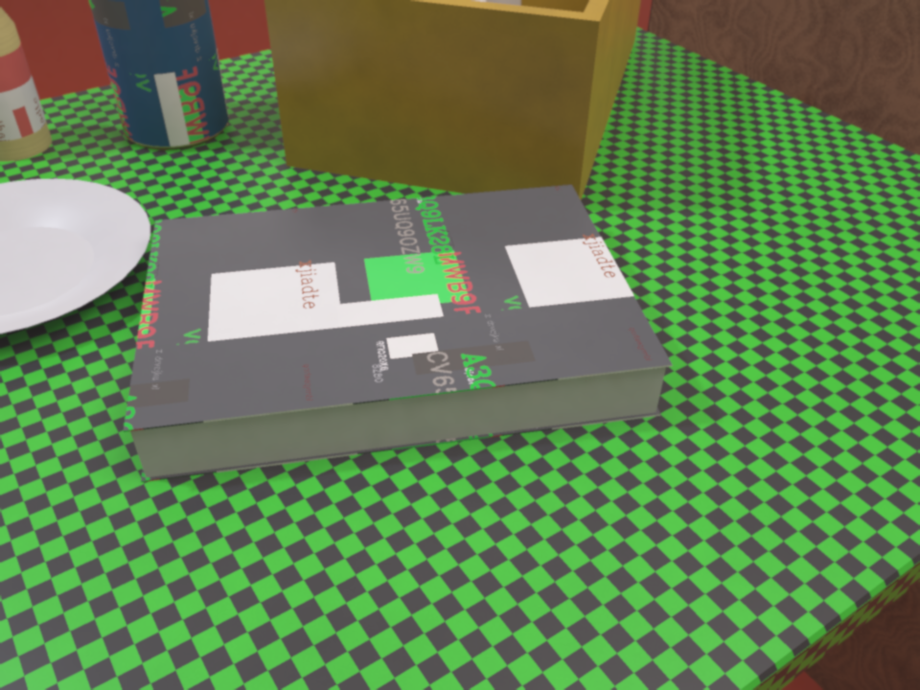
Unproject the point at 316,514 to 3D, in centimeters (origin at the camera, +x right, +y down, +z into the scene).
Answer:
(-6.0, 7.1, 35.9)

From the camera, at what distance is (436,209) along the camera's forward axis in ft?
1.581

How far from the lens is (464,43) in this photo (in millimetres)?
494

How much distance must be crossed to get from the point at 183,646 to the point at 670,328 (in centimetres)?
28.2

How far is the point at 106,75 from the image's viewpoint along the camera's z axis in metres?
2.644

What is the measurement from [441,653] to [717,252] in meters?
0.305

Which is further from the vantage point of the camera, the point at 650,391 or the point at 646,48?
the point at 646,48

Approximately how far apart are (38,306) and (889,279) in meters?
0.473

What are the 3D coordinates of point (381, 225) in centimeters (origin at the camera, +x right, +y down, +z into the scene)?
(-4.3, -6.5, 46.8)

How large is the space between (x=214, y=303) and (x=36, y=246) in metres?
0.157

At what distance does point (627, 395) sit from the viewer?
1.293ft

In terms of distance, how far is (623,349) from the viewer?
0.392 m

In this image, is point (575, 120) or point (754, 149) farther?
point (754, 149)

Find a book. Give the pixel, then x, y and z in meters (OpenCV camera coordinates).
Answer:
(381, 331), at (-0.036, -0.006, 0.400)

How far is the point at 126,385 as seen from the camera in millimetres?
416

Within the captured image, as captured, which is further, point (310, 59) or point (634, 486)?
point (310, 59)

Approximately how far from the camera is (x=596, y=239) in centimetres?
46.1

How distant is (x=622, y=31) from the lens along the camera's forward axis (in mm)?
618
